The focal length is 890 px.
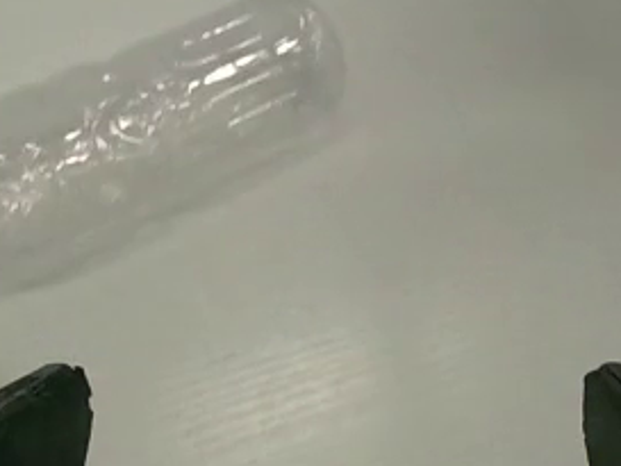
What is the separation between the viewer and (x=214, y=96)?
1.215 feet

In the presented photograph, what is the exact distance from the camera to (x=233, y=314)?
390 millimetres

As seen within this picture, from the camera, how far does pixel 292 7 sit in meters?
0.397

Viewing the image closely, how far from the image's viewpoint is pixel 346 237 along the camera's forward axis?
0.421 m

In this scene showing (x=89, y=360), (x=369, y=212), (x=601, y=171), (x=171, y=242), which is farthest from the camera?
(x=601, y=171)

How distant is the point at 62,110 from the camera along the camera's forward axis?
1.134 ft

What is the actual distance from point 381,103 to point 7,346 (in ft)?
0.709

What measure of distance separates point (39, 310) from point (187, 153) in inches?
3.43

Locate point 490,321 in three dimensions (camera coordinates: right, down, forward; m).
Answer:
(0.087, 0.043, 0.426)

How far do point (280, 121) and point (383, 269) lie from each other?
0.084m

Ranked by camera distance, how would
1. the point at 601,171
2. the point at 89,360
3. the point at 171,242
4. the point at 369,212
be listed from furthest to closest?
the point at 601,171 → the point at 369,212 → the point at 171,242 → the point at 89,360

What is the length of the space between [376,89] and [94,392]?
0.209 m

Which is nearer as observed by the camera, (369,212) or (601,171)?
(369,212)

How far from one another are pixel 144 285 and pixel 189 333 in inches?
1.10

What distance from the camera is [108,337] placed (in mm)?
370

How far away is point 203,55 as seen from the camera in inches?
14.72

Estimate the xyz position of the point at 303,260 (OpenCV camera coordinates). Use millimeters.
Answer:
(-3, 13, 410)

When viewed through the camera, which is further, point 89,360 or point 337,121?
point 337,121

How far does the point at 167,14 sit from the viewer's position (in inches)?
17.34

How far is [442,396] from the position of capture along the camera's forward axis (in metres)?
0.403

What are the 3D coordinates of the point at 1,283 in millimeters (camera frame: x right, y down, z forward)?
(-124, 21, 366)

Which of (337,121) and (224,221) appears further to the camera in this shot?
(337,121)

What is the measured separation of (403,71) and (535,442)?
20.1cm
